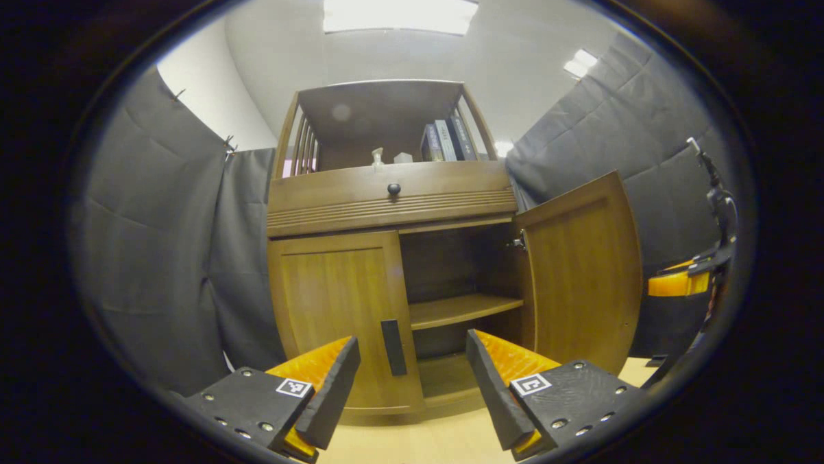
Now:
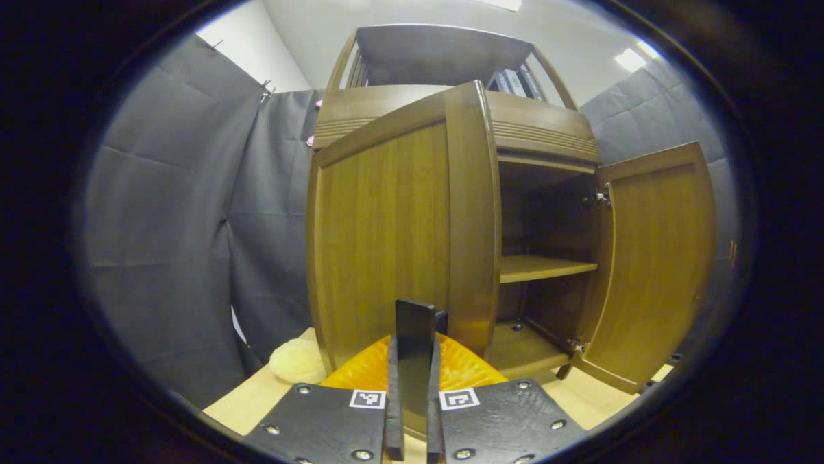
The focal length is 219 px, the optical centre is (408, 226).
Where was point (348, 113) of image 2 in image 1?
[291, 203]
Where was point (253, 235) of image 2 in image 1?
[233, 291]
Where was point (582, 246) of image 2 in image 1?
[513, 284]
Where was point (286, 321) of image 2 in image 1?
[270, 361]
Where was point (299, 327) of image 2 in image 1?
hidden
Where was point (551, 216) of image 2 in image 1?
[486, 258]
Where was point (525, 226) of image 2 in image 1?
[468, 267]
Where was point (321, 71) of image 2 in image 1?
[282, 119]
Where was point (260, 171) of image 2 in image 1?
[231, 232]
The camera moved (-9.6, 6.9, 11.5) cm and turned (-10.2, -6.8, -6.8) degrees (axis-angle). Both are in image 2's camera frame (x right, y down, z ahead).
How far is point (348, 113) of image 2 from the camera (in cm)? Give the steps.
Match in image 1: (291, 203)
Lens distortion: too large to triangulate
Estimated depth ≈ 35.0 cm
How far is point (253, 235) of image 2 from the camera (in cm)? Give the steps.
Match in image 1: (233, 291)
Lens distortion: too large to triangulate
Estimated depth ≈ 82.5 cm
